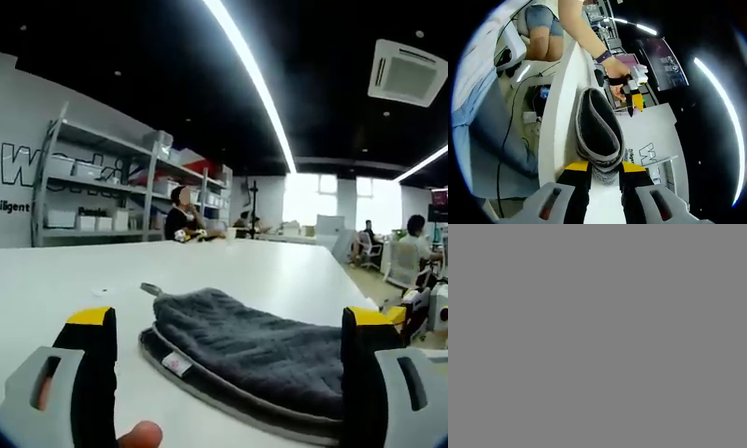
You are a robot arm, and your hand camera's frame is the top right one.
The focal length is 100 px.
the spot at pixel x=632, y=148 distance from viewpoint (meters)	2.6
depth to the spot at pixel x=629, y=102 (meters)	0.4
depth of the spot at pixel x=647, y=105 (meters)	3.6
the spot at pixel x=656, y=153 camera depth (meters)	2.4
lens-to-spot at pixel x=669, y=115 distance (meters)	2.6
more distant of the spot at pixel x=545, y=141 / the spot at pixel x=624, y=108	spot at pixel x=624, y=108
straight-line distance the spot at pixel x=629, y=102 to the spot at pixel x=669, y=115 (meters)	2.9
